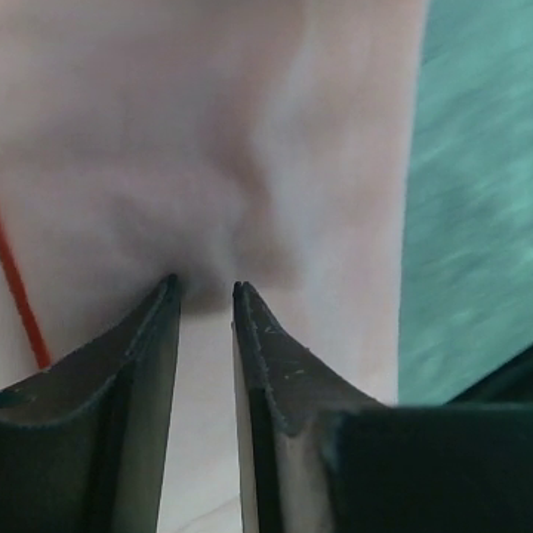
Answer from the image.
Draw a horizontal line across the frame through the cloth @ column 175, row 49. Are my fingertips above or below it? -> below
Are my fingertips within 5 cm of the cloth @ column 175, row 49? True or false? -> false
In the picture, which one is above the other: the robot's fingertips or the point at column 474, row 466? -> the robot's fingertips
